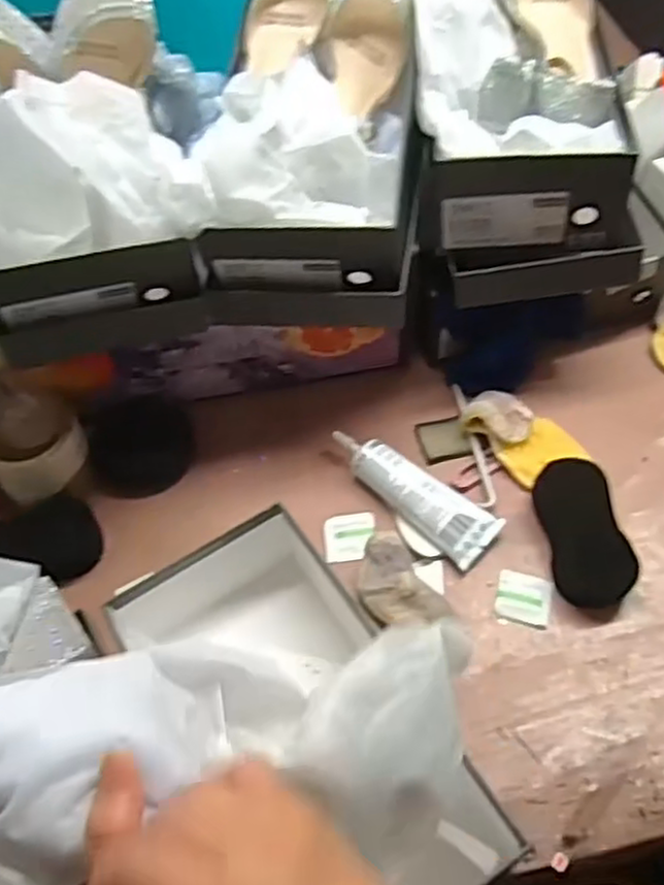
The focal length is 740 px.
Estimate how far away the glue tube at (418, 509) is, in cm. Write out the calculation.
Endpoints: (335, 431), (480, 558)
Physical size ≈ 17.5 cm
Size in the image = √((480 − 335)² + (558 − 431)²) = 193 px
Depth = focal length × physical size ÷ size in the image = 740 × 17.5 ÷ 193 = 67.1 cm
